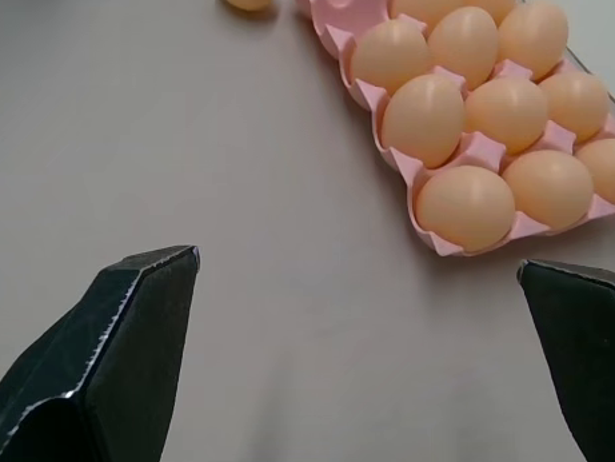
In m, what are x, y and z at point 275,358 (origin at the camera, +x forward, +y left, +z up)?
(0.208, 0.012, -0.050)

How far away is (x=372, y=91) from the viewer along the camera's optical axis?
0.26 meters

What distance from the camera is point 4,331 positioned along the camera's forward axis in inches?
8.10

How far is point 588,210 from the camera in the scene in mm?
239

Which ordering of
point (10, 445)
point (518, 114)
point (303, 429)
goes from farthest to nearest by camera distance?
point (518, 114)
point (303, 429)
point (10, 445)

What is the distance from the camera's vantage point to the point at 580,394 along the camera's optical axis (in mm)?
81

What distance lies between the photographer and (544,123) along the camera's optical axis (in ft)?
0.84

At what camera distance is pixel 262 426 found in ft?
0.64

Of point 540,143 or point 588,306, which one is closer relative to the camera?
point 588,306

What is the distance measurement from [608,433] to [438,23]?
0.27 m

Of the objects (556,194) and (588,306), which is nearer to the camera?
(588,306)

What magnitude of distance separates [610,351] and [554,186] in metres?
0.18

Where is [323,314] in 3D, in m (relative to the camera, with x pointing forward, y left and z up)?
(0.221, -0.007, -0.035)

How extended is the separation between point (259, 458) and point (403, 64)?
0.19 meters

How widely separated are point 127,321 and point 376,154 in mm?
232

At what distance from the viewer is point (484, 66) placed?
11.07 inches

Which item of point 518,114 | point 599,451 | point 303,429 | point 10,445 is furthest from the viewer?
point 518,114

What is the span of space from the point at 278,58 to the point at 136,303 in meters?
0.27

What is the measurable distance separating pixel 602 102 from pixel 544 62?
0.04m

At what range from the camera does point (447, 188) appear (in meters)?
0.23

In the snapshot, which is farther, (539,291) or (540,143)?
(540,143)

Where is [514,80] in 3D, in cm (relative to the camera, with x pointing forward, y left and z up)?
(25.8, -10.3, 7.5)

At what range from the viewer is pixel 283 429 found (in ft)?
0.64
